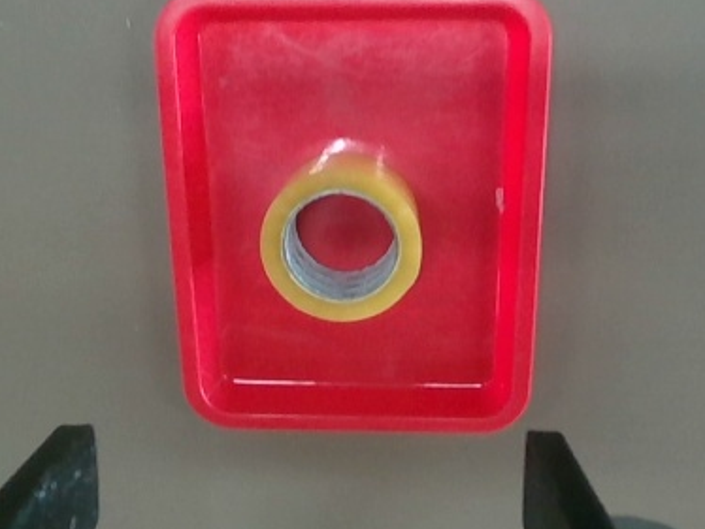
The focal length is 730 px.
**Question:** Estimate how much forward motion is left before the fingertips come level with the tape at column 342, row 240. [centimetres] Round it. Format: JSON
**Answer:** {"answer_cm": 39}

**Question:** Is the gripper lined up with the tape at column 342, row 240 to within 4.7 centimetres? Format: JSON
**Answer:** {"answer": true}

